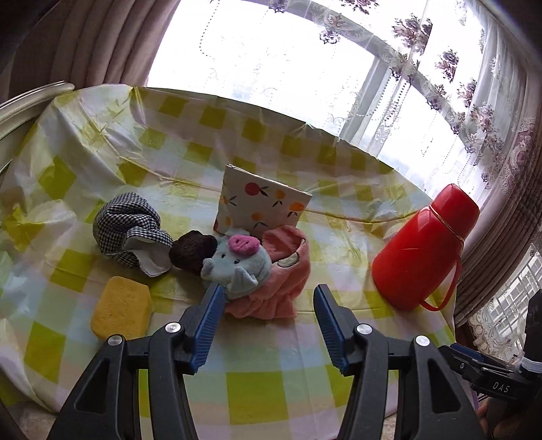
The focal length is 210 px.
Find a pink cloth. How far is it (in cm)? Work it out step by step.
Position in the image: (285, 243)
Edge pixels: (257, 317), (302, 232)
Size in the image = √((302 − 257)² + (317 − 232)²) = 96 px
Physical size ≈ 10.7 cm
Depth = focal length × physical size ÷ size in the image = 210 × 10.7 ÷ 96 = 23.4 cm
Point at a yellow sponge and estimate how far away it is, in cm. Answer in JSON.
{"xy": [123, 310], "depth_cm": 14.0}
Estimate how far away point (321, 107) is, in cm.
55.9
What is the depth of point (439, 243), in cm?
23.5
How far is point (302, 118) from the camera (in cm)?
58.1
